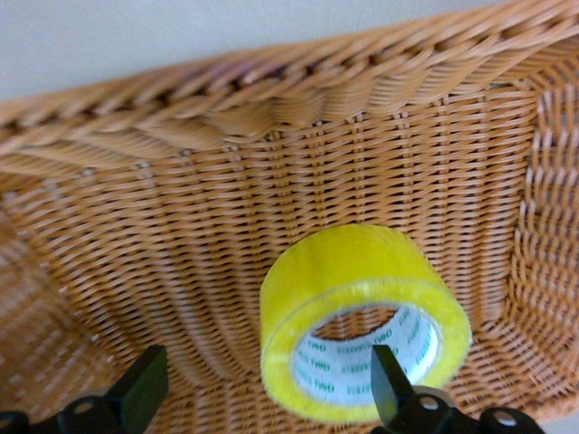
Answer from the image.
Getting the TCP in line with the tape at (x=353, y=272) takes 4 cm right and 4 cm up.
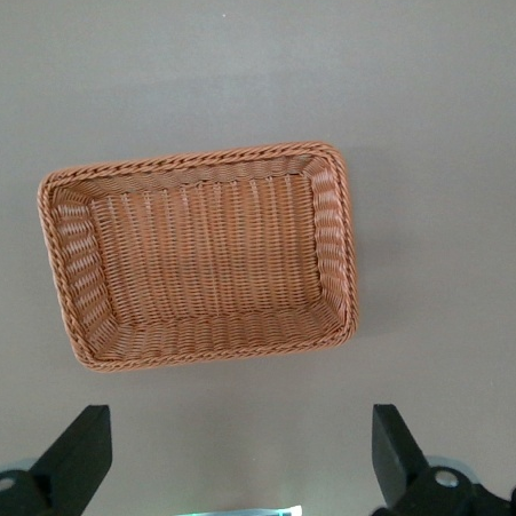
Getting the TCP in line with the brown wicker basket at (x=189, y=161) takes 8 cm left and 13 cm up.
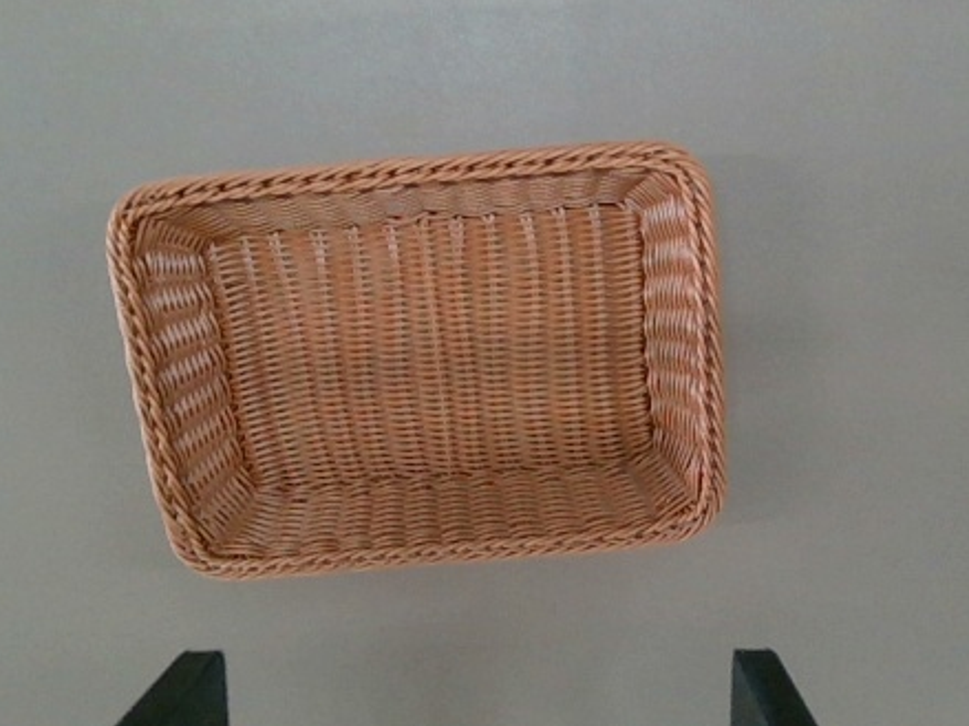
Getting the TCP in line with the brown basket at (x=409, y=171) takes 6 cm left and 13 cm up.
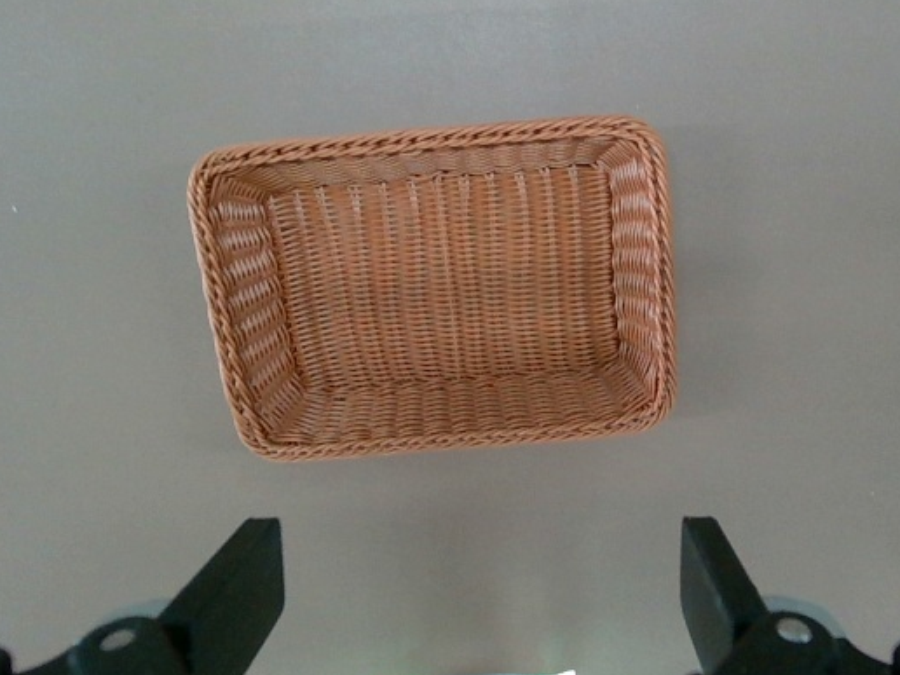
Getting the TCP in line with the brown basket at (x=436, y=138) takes 5 cm left and 13 cm up.
